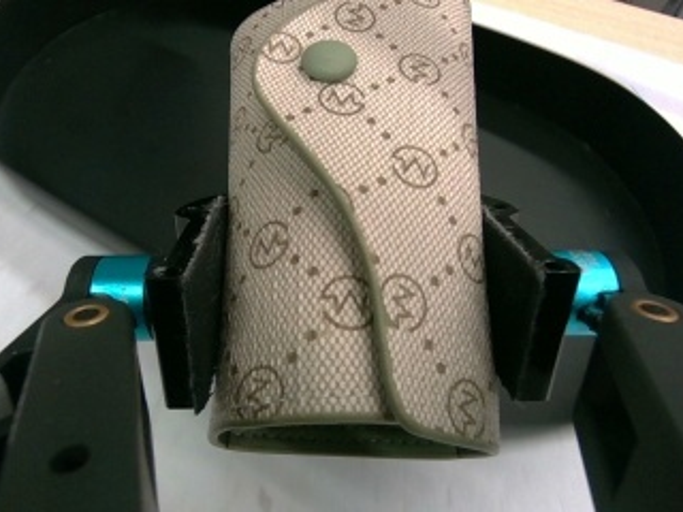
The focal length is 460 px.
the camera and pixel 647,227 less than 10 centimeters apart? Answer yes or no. no
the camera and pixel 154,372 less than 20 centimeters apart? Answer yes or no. yes
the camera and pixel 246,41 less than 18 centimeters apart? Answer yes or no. yes
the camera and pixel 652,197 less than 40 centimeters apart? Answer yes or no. yes
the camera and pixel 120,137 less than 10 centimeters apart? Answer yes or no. no
